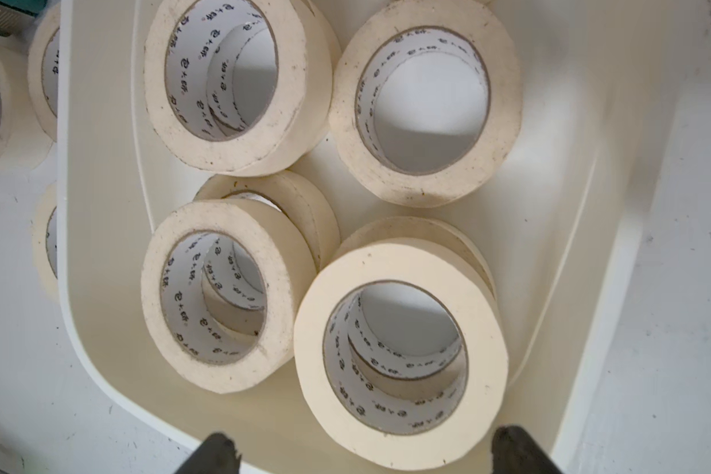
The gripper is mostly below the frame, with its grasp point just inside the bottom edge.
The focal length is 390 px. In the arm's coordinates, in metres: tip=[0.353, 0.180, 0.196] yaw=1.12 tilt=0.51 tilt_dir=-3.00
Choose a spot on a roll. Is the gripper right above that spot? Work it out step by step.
Roll: at (435, 22)
Spot straight below the gripper: (433, 303)
Error right in the image ≈ 0.002 m
Error up in the image ≈ 0.162 m
Image right, in the arm's axes = (cos(yaw), sin(yaw)) = (cos(1.12), sin(1.12)) = (0.436, 0.900)
Image up, in the arm's axes = (-sin(yaw), cos(yaw)) = (-0.900, 0.436)
Move = error right × image right + error up × image up = 0.002 × (0.436, 0.900) + 0.162 × (-0.900, 0.436) = (-0.145, 0.072) m
New position = tip + move = (0.353, 0.180) + (-0.145, 0.072) = (0.208, 0.252) m
Distance to move = √((-0.145)² + 0.072²) = 0.162 m
Lined up (within 0.02 m)? 0.162 ≥ 0.02, so no
